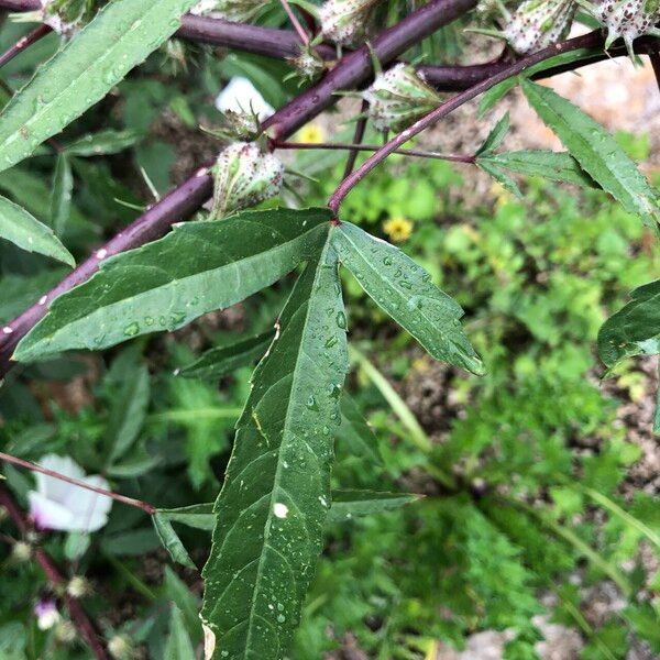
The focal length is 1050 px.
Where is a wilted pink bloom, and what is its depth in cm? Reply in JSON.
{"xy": [67, 498], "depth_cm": 50.9}
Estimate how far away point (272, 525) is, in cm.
30.8
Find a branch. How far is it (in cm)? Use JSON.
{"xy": [458, 102], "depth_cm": 31.1}
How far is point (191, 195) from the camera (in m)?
0.329
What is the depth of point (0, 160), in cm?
31.0
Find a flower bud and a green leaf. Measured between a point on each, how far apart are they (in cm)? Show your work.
Flower bud: pixel (244, 178), depth ≈ 31.8 cm
Green leaf: pixel (277, 476), depth ≈ 30.9 cm
Gap in the image plane ≈ 8.9 cm
Depth gap = 31.8 - 30.9 = 0.9 cm
Total distance = √(gap in the image plane² + depth gap²) = √(8.9² + 0.9²) = 8.9 cm
